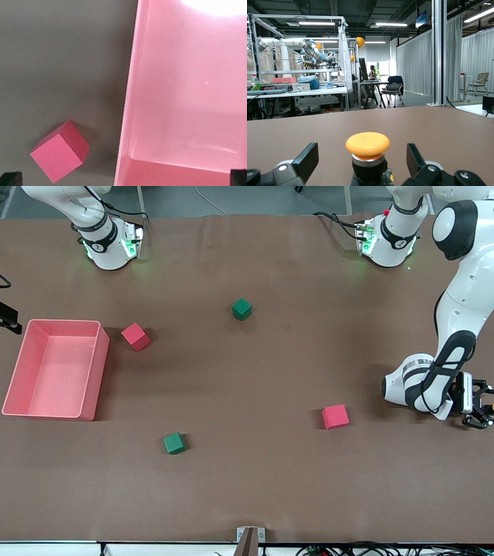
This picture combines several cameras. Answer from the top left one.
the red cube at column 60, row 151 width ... 7.9 cm.
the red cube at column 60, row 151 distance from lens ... 53.8 cm.
